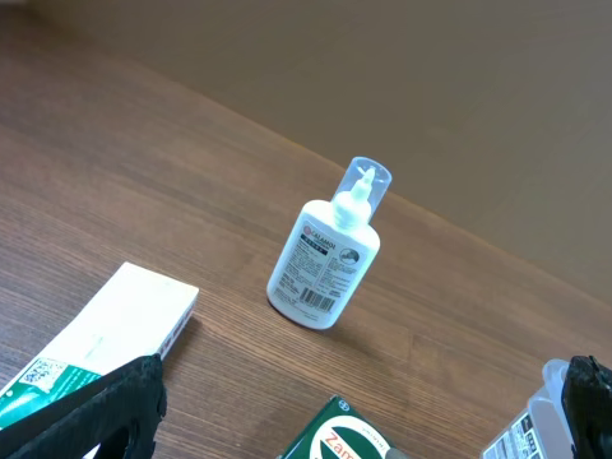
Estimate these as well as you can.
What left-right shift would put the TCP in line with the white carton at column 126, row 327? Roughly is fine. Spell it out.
five inches to the left

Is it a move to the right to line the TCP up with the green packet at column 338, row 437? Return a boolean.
false

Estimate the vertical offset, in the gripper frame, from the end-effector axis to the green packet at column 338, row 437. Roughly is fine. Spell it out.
six inches down

